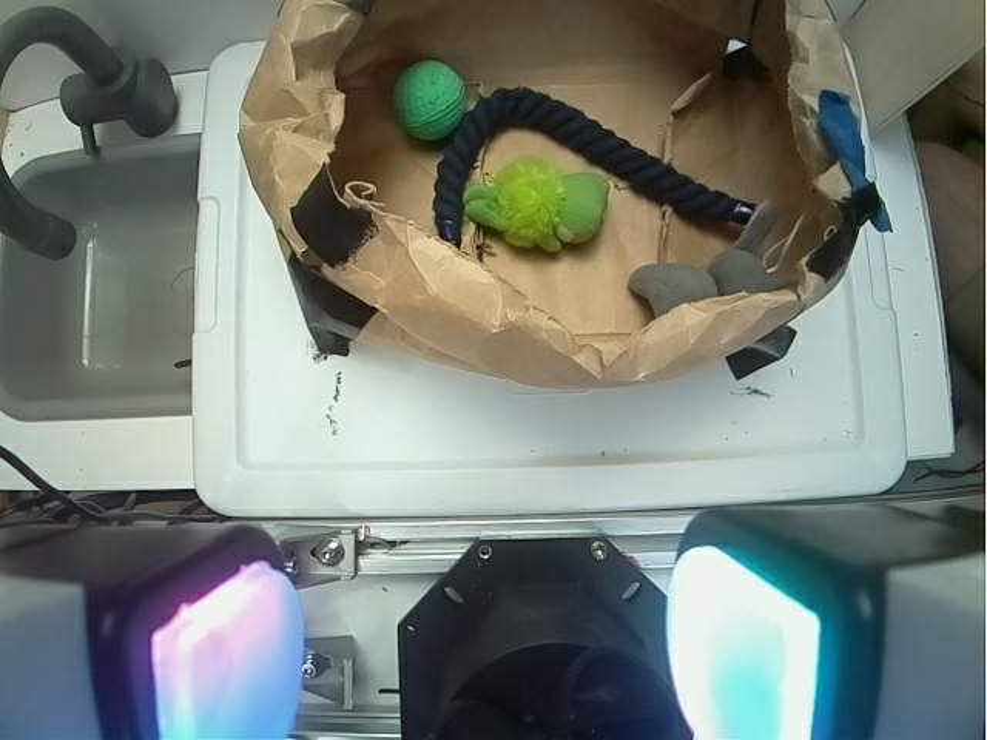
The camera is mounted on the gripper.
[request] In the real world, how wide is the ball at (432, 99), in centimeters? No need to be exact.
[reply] 4 centimeters
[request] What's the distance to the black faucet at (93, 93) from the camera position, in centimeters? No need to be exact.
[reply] 29 centimeters
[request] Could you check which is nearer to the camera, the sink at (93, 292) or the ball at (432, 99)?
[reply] The ball
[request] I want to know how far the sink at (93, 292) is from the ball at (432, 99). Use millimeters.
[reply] 299 millimeters
